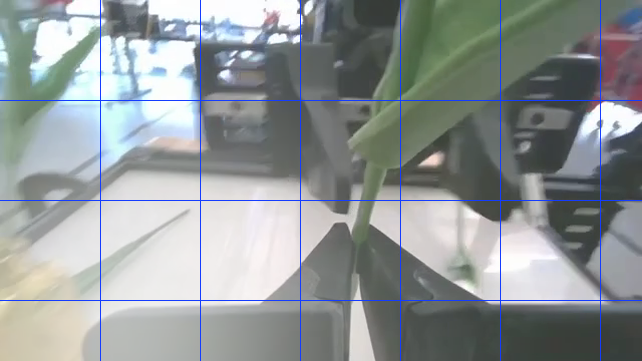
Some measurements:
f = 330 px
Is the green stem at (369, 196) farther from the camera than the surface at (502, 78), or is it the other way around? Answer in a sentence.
Of the two, the green stem at (369, 196) and the surface at (502, 78), the farther is the green stem at (369, 196).
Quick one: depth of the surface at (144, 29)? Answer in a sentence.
In this image, the depth of the surface at (144, 29) is roughly 344.0 cm.
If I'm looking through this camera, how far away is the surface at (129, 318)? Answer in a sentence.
Relative to the camera, the surface at (129, 318) sits at a depth of 3.5 cm.
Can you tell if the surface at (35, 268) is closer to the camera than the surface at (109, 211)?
yes
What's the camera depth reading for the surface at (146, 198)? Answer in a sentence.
The surface at (146, 198) lies at roughly 53.6 cm from the camera.
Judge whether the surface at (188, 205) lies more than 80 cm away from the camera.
no
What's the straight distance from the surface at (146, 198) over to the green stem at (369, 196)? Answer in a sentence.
The vector from the surface at (146, 198) to the green stem at (369, 196) has a length of 53.9 cm.
